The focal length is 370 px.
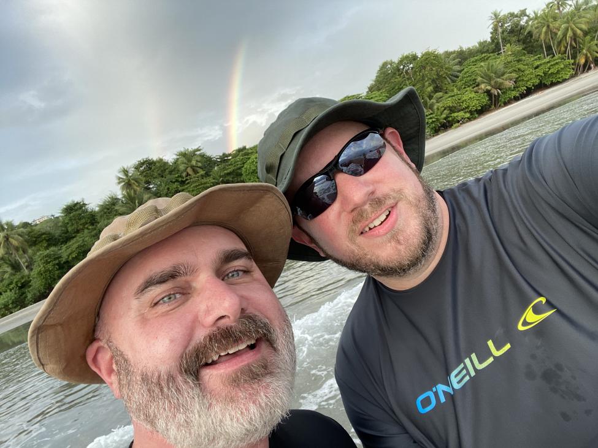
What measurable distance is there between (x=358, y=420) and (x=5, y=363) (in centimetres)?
1912

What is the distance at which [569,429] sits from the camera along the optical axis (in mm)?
1471

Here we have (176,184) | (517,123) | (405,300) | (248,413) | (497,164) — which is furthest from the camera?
(176,184)

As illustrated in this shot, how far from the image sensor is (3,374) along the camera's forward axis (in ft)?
45.1

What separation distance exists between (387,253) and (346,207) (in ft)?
1.16

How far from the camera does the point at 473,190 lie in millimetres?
2064

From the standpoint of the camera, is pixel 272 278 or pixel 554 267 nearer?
pixel 554 267

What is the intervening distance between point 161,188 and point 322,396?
48.7 m

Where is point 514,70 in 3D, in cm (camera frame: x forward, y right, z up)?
(4256, 2501, 1788)

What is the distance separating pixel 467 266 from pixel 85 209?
162ft

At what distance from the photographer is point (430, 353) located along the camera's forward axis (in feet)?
5.82

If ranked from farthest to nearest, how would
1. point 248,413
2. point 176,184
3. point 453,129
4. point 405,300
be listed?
point 176,184
point 453,129
point 405,300
point 248,413

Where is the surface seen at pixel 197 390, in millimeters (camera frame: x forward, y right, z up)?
(1512, -417, -686)

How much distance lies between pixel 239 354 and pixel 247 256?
1.84ft

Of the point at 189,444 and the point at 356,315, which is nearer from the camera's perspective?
the point at 189,444

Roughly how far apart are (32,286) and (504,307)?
43.7m

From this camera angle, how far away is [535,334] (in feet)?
5.24

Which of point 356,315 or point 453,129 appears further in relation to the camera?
point 453,129

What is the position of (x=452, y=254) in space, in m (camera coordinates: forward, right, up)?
(1.92, 0.81, -0.16)

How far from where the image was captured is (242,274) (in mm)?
1979

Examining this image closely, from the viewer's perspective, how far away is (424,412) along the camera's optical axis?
5.66 ft

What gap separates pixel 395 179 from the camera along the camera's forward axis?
6.95 ft

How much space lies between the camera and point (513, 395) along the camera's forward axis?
5.15 feet
